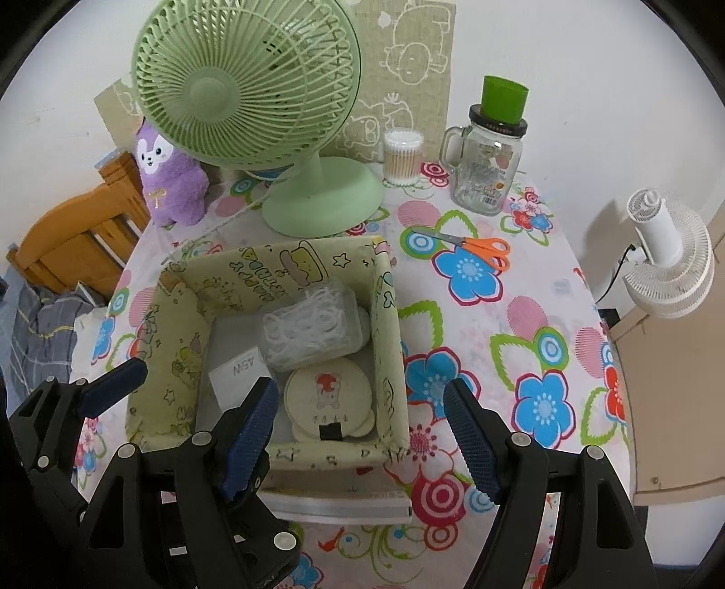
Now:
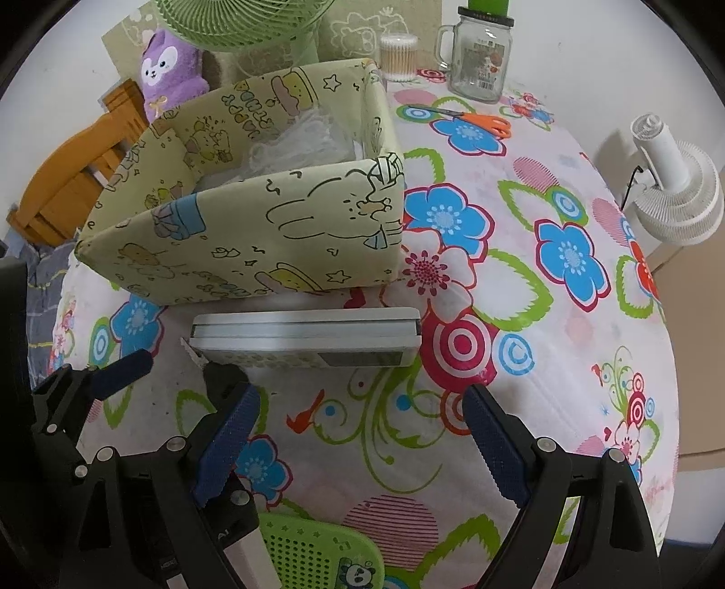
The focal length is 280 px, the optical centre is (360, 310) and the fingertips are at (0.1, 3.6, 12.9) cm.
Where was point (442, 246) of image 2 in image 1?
[434, 418]
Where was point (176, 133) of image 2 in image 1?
[186, 285]
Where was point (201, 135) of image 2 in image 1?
[212, 290]
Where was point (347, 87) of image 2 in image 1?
[356, 264]
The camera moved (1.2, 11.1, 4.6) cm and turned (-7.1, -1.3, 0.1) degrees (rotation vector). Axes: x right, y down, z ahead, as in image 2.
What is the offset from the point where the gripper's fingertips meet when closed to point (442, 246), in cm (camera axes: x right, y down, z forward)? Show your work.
Same point in image 1: (434, 418)
Lens distortion: too large to triangulate
Depth by eye ≈ 18.7 cm
Right of the camera ≈ 5.7 cm
Down from the camera ≈ -4.5 cm
From the fingertips = (right, down, depth) - fingertips = (5.7, -4.5, 18.7) - (0.1, 3.6, 12.9) = (5.6, -8.1, 5.8) cm
Between the fingers? no
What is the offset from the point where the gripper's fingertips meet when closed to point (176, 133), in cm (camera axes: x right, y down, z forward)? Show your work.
Same point in image 1: (186, 285)
Lens distortion: too large to triangulate
Depth by eye ≈ 17.5 cm
Right of the camera ≈ -16.9 cm
Down from the camera ≈ -16.2 cm
From the fingertips = (right, down, depth) - fingertips = (-16.9, -16.2, 17.5) - (0.1, 3.6, 12.9) = (-17.0, -19.8, 4.6) cm
Between the fingers? no
